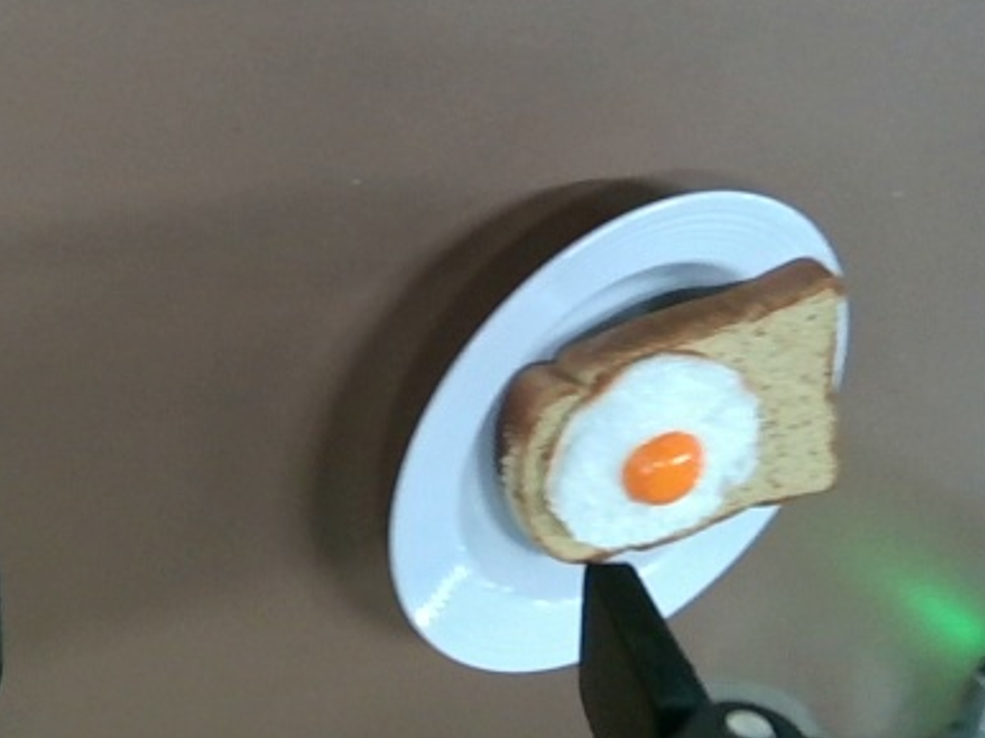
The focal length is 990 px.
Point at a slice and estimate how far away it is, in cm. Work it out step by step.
Location: (680, 420)
Endpoints: (500, 478), (832, 367)
Apparent span = √((832 − 500)² + (478 − 367)²) = 350 px
Real span ≈ 14.0 cm
Distance = focal length × real span / apparent span = 990 × 14.0 / 350 = 39.6 cm
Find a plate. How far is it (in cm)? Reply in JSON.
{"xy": [486, 598], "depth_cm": 39.3}
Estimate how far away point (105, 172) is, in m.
0.28
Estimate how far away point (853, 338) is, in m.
0.48
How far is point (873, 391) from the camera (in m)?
0.51
